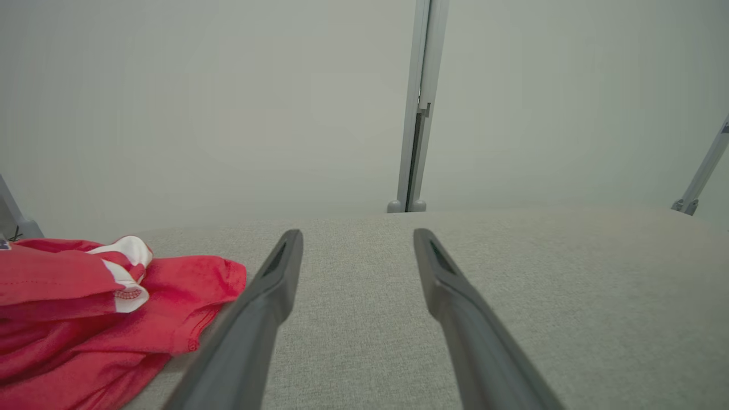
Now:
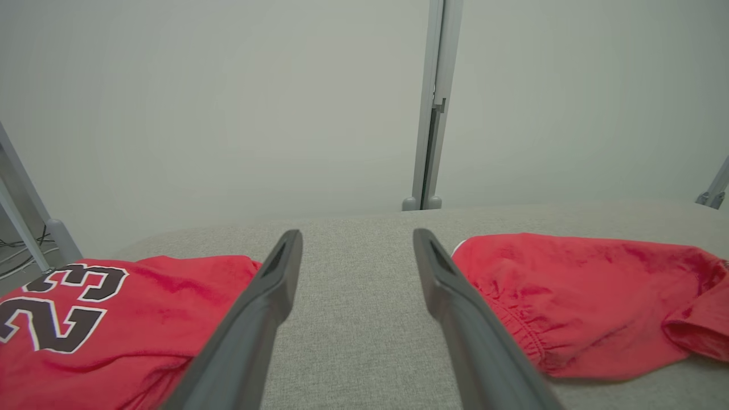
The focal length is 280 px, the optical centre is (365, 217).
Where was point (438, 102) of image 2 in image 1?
[423, 107]
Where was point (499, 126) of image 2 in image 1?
[483, 131]
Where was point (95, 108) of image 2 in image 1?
[71, 103]
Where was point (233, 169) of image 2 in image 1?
[215, 169]
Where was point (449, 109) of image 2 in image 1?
[434, 114]
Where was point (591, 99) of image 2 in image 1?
[571, 108]
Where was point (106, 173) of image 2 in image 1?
[81, 170]
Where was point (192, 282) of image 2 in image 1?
[161, 282]
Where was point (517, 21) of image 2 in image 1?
[501, 30]
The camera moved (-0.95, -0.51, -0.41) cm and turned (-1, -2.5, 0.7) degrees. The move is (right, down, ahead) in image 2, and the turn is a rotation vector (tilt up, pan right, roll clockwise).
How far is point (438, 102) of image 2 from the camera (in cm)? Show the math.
Same point in image 1: (423, 107)
Lens distortion: small
With the camera's turn undone = (423, 107) rotated by (1, 2.5, -0.7) degrees = (435, 99)
Parallax in x = 435 − 438 = -3 px, too small to triangulate
Depth ≈ 68.3 cm
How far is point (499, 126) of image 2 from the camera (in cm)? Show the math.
Same point in image 1: (483, 131)
Lens distortion: small
With the camera's turn undone = (483, 131) rotated by (1, 2.5, -0.7) degrees = (497, 122)
Parallax in y = 122 − 126 = -4 px, too small to triangulate
Depth ≈ 72.2 cm
